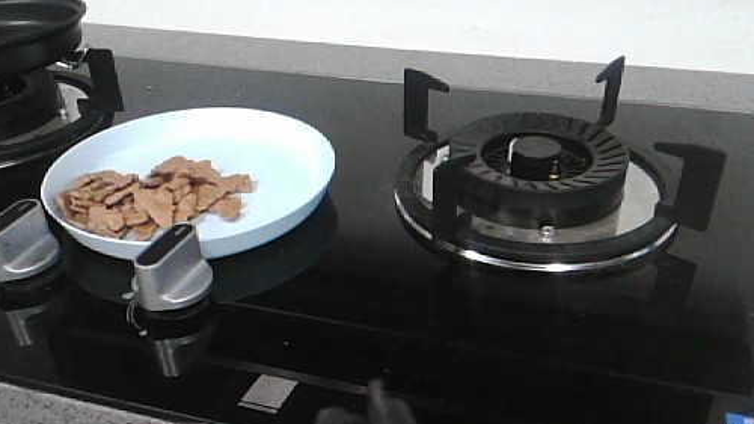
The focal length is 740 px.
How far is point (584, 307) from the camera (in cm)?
38.8
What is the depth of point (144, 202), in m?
0.46
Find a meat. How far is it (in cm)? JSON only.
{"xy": [156, 196], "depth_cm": 45.9}
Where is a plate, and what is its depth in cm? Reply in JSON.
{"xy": [278, 142], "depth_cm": 53.6}
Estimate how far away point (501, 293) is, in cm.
40.0
